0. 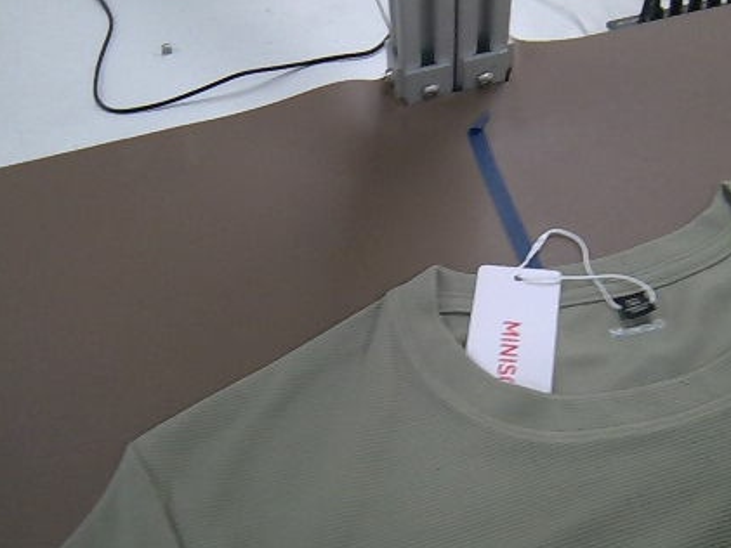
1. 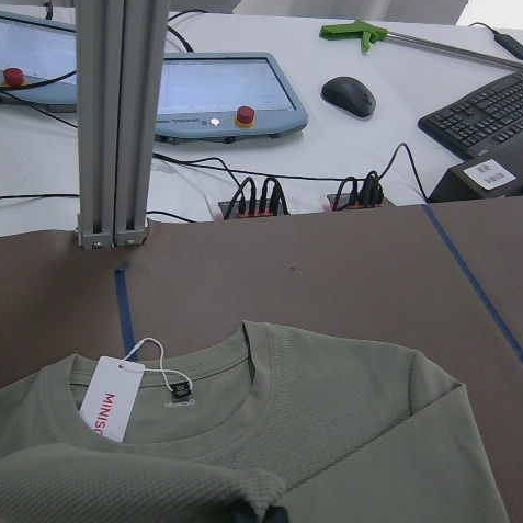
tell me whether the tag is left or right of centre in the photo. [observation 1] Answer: left
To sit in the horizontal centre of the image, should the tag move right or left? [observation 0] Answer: left
